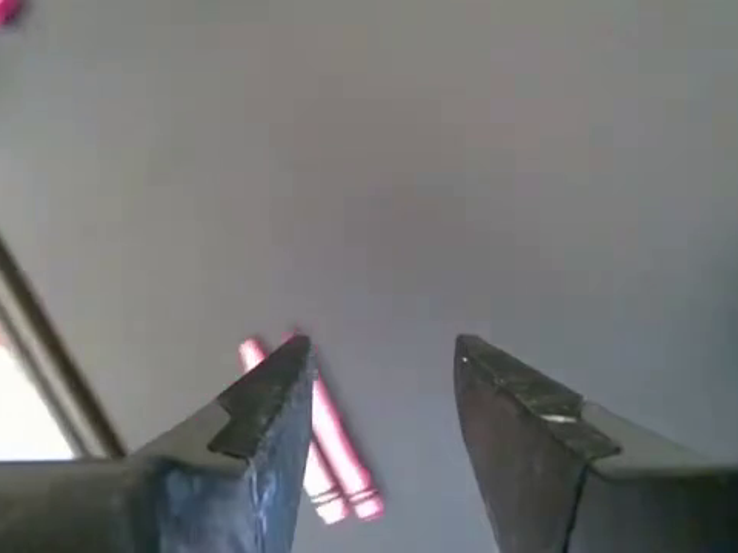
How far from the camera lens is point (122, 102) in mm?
223

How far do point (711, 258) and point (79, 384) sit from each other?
297mm

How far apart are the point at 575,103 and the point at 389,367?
134 millimetres

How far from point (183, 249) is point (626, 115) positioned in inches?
7.75

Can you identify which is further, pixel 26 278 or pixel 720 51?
pixel 26 278

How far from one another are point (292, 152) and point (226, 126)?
33 millimetres

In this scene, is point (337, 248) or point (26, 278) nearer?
point (337, 248)

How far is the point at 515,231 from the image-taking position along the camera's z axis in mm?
211

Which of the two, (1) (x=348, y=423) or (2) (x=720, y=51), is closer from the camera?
(2) (x=720, y=51)

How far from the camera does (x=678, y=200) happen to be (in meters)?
0.201

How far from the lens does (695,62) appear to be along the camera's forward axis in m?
0.192

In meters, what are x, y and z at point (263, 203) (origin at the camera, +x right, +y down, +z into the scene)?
(-0.048, -0.033, 0.223)

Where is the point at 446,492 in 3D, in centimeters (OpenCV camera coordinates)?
(3.6, 10.1, 23.6)

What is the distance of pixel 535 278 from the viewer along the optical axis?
21.4cm

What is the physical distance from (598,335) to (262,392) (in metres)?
0.179

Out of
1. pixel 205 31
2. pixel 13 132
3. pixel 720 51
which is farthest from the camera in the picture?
pixel 13 132

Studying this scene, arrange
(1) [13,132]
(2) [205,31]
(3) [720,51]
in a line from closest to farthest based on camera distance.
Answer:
(3) [720,51], (2) [205,31], (1) [13,132]

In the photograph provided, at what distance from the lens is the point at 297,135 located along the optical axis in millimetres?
215

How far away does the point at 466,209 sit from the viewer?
0.696 feet

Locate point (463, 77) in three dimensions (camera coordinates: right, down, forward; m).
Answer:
(0.038, -0.080, 0.203)

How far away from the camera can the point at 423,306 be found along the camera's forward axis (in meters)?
0.222

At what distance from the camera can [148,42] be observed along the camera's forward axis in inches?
8.51

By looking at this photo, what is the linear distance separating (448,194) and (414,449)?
0.118 meters
